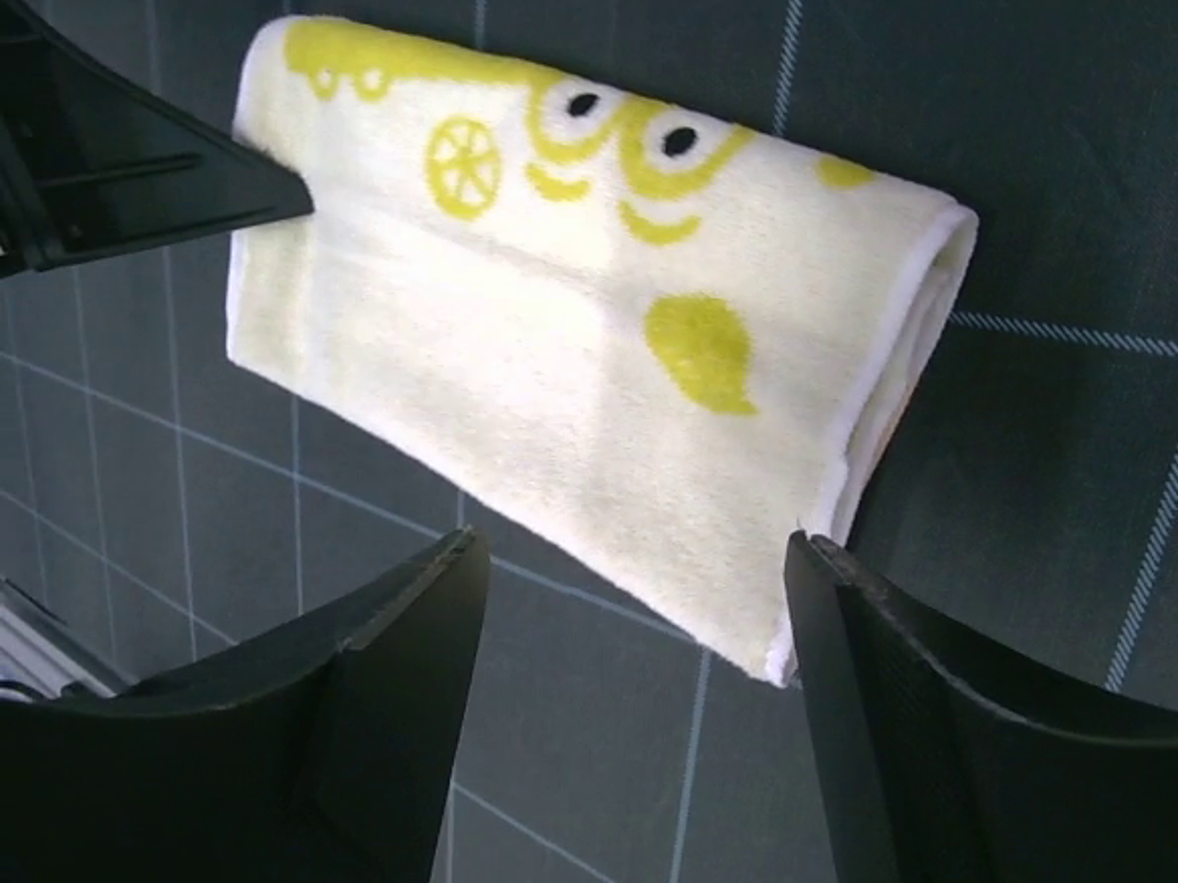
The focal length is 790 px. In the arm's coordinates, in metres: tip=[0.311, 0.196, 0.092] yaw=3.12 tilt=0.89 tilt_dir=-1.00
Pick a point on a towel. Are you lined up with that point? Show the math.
Towel: pixel (642, 319)
Spot straight below the gripper: (773, 497)
Error right in the picture ≈ -0.039 m
Error up in the picture ≈ 0.044 m
Picture right, in the arm's axes = (cos(yaw), sin(yaw)) = (cos(3.12), sin(3.12)) = (-1.000, 0.022)
Picture up, in the arm's axes = (-sin(yaw), cos(yaw)) = (-0.022, -1.000)
Move = error right × picture right + error up × picture up = -0.039 × (-1.000, 0.022) + 0.044 × (-0.022, -1.000) = (0.038, -0.045) m
Target = tip + move = (0.311, 0.196) + (0.038, -0.045) = (0.349, 0.151) m
Length of the move = √(0.038² + (-0.045)²) = 0.059 m
Lined up (within 0.02 m)? 0.059 ≥ 0.02, so no
